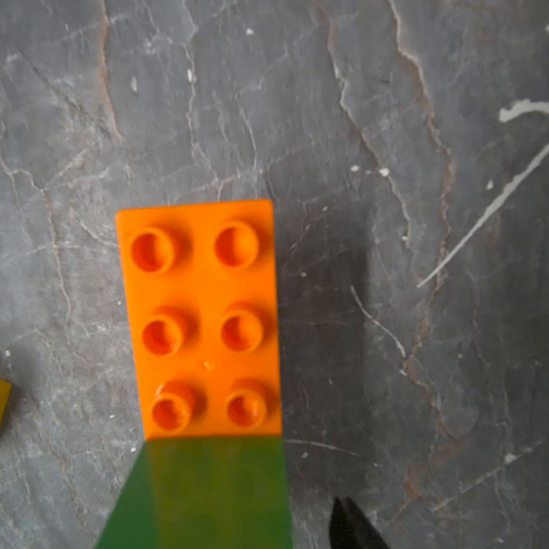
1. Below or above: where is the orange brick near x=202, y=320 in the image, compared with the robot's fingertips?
Above
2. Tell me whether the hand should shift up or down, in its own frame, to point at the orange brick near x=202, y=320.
Up
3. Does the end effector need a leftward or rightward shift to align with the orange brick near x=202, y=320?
Left
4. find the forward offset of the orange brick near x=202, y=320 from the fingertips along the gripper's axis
7 millimeters
